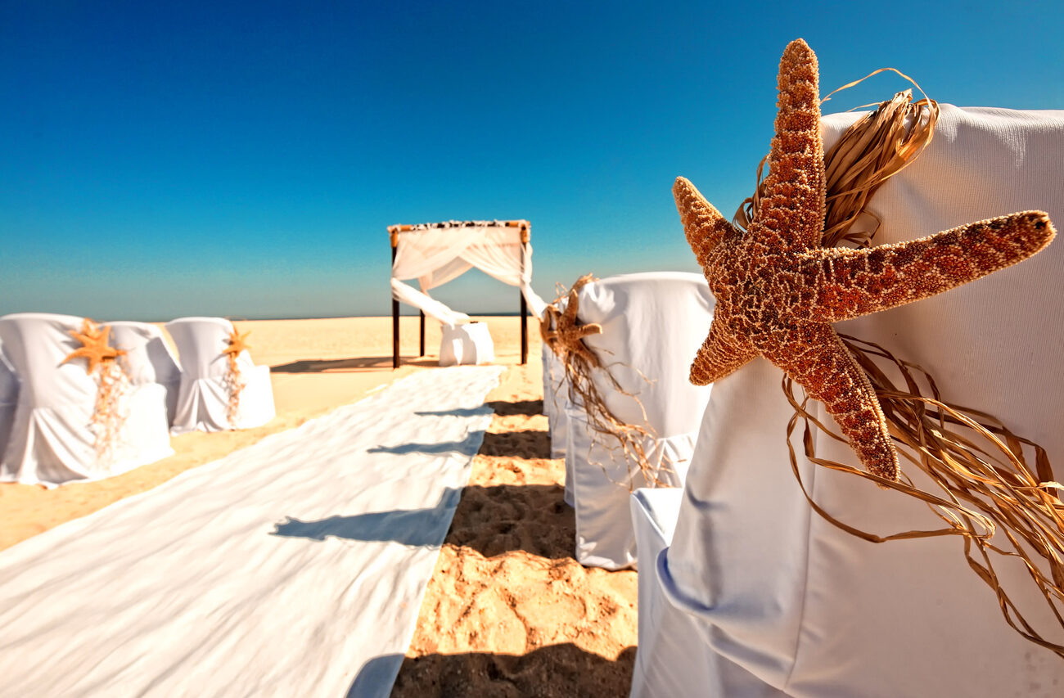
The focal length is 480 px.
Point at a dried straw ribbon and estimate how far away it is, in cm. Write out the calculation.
Location: (586, 386)
Opposite edges: (554, 299), (659, 486)
Size in pixels = sqrt((659 - 554)^2 + (486 - 299)^2) = 214 px
True size ≈ 63.3 cm
Distance from the camera = focal length * true size / size in pixels = 480 * 63.3 / 214 = 142.0 cm
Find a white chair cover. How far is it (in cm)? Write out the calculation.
Location: (660, 390)
Opposite edges: (599, 565), (665, 272)
Size in pixels = sqrt((665 - 599)^2 + (565 - 272)^2) = 300 px
True size ≈ 87.1 cm
Distance from the camera = focal length * true size / size in pixels = 480 * 87.1 / 300 = 139.4 cm
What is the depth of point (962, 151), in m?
0.550
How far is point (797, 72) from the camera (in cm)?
58.6
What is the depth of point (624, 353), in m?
1.367
